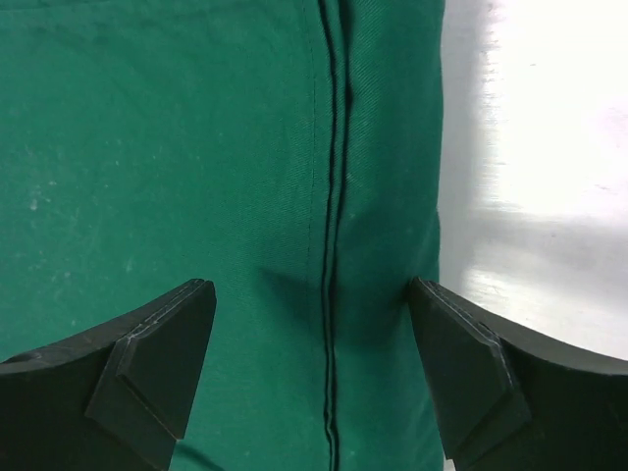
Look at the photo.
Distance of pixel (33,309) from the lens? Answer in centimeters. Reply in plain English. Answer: The camera sees pixel (33,309) at a depth of 28.1 centimeters.
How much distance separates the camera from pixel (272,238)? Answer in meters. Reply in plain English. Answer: Looking through the camera, pixel (272,238) is about 0.169 meters away.
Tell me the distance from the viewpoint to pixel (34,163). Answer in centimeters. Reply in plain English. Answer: Pixel (34,163) sits 24.2 centimeters from the camera.
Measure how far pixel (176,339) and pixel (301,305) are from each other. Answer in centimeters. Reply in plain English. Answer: Pixel (176,339) and pixel (301,305) sit about 6.5 centimeters from each other.
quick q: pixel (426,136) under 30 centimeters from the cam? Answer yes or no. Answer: Yes
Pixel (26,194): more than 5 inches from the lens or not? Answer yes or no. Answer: Yes
